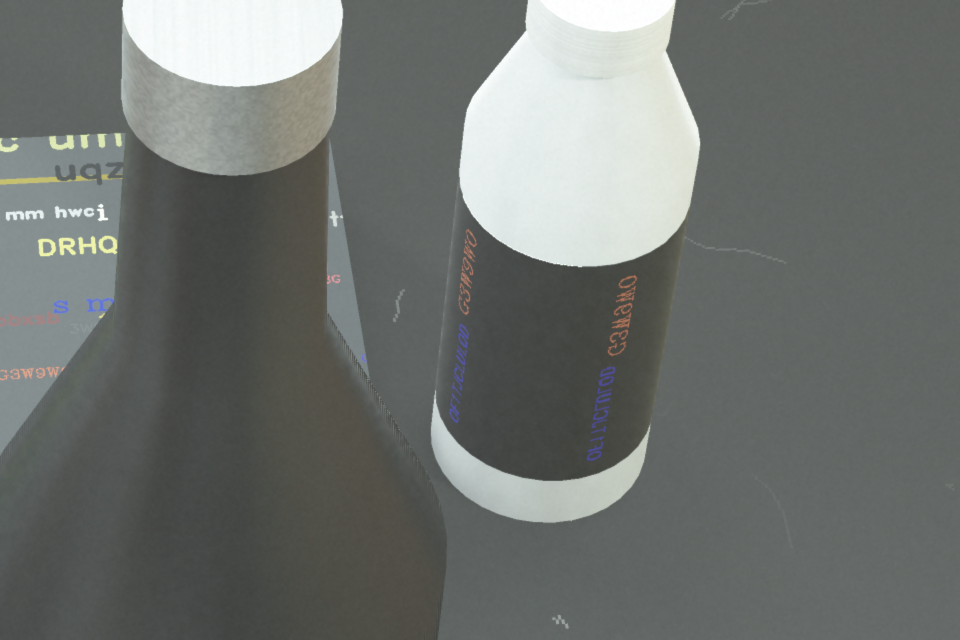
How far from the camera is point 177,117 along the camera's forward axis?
1.596ft

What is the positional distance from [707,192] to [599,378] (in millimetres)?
123

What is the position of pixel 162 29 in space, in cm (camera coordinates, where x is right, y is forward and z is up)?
(-4.3, 48.6, 3.9)

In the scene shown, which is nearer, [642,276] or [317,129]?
[317,129]

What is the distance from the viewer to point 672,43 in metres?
0.935

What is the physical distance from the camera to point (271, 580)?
541mm

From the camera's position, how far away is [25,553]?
553 mm

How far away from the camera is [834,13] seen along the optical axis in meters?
0.948

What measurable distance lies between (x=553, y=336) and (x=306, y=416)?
246mm

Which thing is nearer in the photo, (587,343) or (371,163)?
(587,343)

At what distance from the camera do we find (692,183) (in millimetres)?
767

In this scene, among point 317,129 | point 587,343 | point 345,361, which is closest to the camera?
point 317,129

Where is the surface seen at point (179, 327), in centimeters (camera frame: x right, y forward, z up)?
(-4.3, 51.6, -0.1)

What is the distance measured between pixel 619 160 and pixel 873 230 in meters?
0.166

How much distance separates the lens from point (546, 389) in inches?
31.06

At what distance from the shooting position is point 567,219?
749mm

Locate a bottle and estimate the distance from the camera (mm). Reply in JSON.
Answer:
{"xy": [564, 261], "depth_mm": 759}

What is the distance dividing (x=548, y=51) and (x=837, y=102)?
0.207 meters
